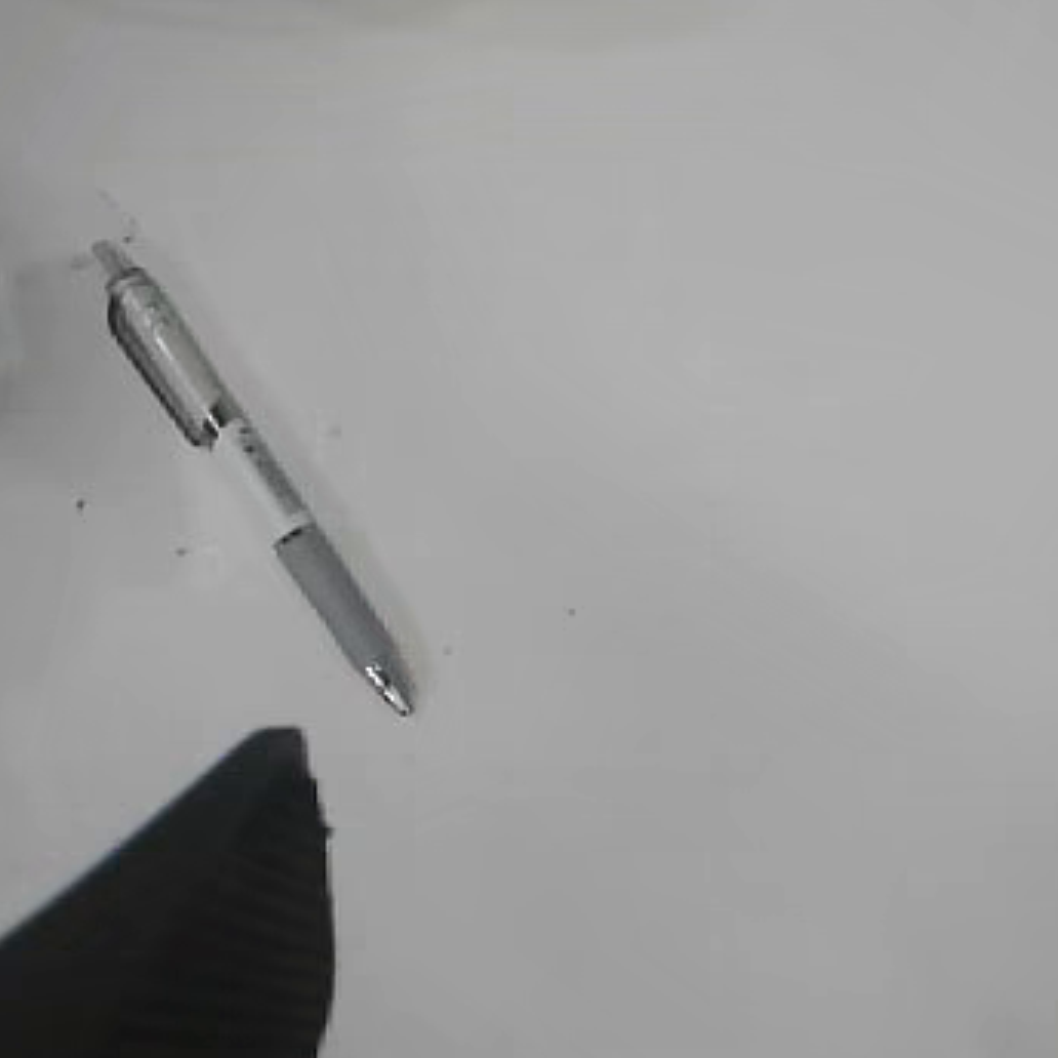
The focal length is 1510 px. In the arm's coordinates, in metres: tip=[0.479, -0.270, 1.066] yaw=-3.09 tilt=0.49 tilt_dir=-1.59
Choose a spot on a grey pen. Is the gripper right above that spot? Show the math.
Grey pen: at (146, 324)
Spot straight below the gripper: (642, 614)
Offset right in the picture ≈ -0.130 m
Offset up in the picture ≈ 0.077 m
Picture right, in the arm's axes = (cos(yaw), sin(yaw)) = (cos(-3.09), sin(-3.09)) = (-0.999, -0.052)
Picture up, in the arm's axes = (-sin(yaw), cos(yaw)) = (0.052, -0.999)
Move = offset right × picture right + offset up × picture up = -0.130 × (-0.999, -0.052) + 0.077 × (0.052, -0.999) = (0.134, -0.070) m
New position = tip + move = (0.479, -0.270) + (0.134, -0.070) = (0.613, -0.340) m
Length of the move = √(0.134² + (-0.070)²) = 0.151 m
Lined up (within 0.02 m)? 0.151 ≥ 0.02, so no
